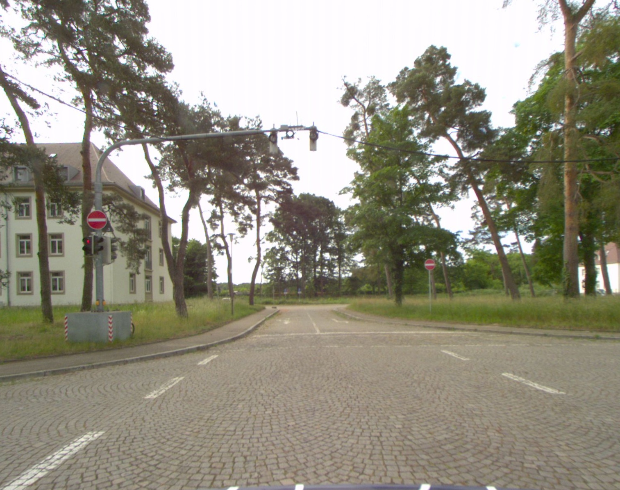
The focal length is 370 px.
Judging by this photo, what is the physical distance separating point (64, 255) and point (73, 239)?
5.52 feet

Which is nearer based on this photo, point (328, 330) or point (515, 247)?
point (328, 330)

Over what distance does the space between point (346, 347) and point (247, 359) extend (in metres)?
3.54

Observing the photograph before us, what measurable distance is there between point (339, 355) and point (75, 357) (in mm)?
7166

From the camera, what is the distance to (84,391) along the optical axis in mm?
6525

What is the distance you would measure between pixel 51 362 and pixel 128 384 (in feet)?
12.0

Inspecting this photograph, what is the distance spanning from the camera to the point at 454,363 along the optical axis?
8.71 meters

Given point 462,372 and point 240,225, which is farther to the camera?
point 240,225

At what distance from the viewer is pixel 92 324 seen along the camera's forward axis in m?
10.7

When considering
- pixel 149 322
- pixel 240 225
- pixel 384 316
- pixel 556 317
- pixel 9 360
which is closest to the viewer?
pixel 9 360

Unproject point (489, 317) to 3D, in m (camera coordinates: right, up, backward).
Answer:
(8.42, -3.41, -17.42)

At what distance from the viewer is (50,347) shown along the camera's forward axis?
9874 mm

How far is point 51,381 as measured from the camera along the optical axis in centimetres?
761

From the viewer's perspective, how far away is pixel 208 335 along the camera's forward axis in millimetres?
15109

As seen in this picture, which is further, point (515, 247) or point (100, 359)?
point (515, 247)

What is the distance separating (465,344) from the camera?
1222 centimetres

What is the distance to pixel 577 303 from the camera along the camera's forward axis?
15.8m

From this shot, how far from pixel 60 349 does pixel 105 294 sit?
2688cm

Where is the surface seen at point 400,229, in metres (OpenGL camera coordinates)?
(5.67, 0.88, -24.19)

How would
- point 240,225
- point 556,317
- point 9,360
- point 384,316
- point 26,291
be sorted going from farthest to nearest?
point 240,225 → point 26,291 → point 384,316 → point 556,317 → point 9,360

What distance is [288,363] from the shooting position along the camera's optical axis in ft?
28.3

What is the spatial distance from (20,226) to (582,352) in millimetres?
42289

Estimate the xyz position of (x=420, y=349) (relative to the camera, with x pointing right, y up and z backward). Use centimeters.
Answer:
(328, -313, -1085)
